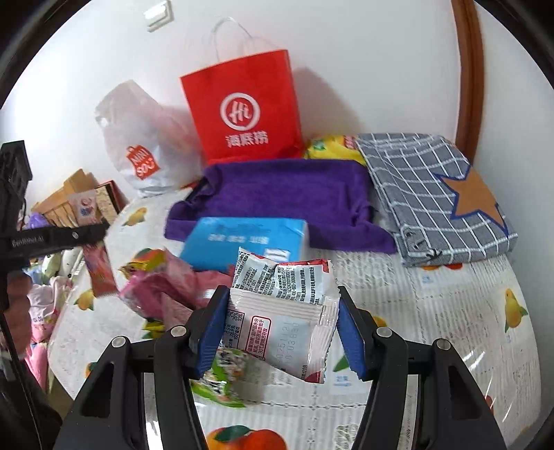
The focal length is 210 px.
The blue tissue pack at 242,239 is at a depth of 0.247 meters.
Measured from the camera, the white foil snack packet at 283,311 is 0.095 meters away.
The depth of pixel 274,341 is 0.088 meters.
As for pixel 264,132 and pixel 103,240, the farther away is pixel 264,132.
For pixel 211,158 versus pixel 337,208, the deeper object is pixel 211,158.
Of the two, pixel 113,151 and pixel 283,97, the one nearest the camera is pixel 283,97.
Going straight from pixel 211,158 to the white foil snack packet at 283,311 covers 0.469 meters.
